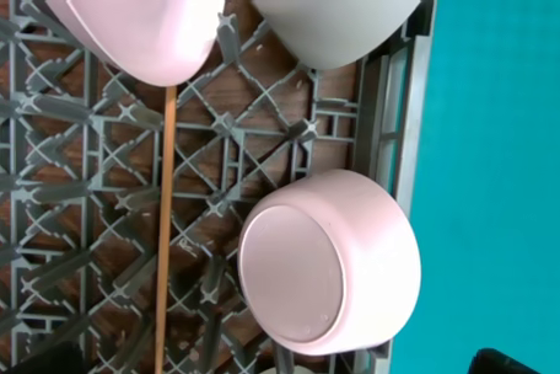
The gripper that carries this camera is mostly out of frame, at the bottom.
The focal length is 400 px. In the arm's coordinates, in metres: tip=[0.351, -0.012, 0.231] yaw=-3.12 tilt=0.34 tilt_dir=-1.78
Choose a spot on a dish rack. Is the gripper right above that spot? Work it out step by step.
Dish rack: pixel (22, 128)
Spot straight below the gripper: (258, 247)
Error right in the picture: about -0.169 m
Error up in the picture: about 0.076 m
Picture right, in the arm's axes = (cos(yaw), sin(yaw)) = (cos(-3.12), sin(-3.12)) = (-1.000, -0.022)
Picture up, in the arm's axes = (-sin(yaw), cos(yaw)) = (0.022, -1.000)
Move = error right * picture right + error up * picture up = -0.169 * (-1.000, -0.022) + 0.076 * (0.022, -1.000) = (0.171, -0.072) m
New position = tip + move = (0.351, -0.012) + (0.171, -0.072) = (0.522, -0.084) m
Length of the move = sqrt(0.171^2 + (-0.072)^2) = 0.186 m
Lined up (within 0.02 m)? 0.186 >= 0.02, so no
